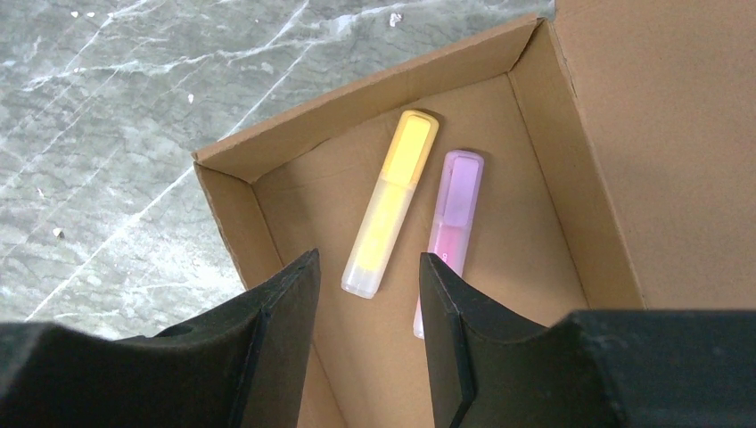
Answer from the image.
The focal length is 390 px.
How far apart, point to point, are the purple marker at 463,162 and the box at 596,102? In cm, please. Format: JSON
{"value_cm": 7.4}
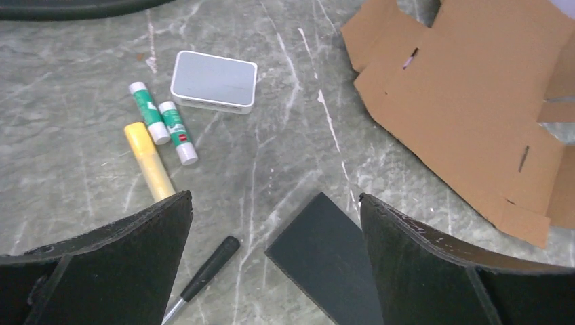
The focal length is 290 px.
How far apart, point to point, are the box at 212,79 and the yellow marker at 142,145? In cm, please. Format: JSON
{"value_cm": 12.0}
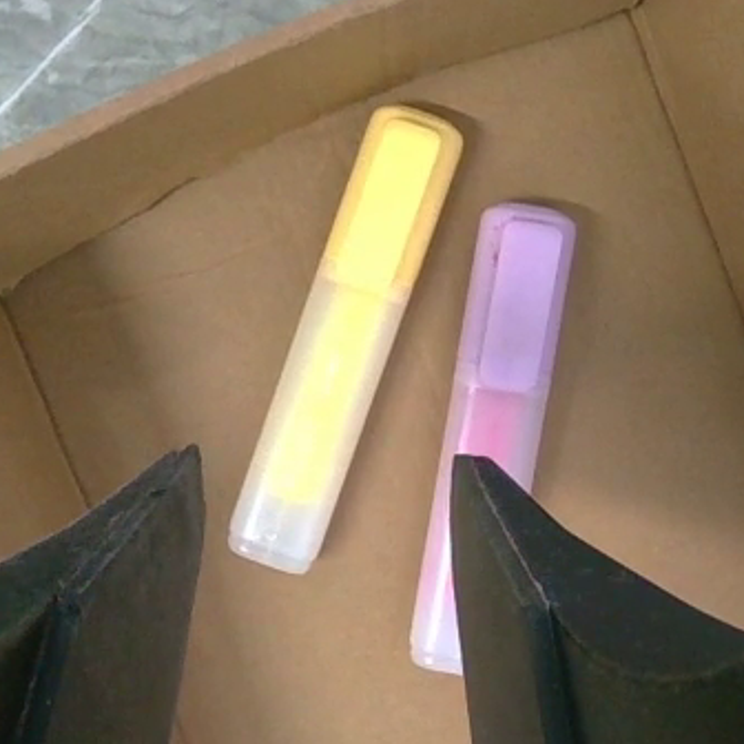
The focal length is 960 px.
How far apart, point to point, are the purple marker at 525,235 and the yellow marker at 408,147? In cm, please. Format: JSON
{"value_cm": 3.5}
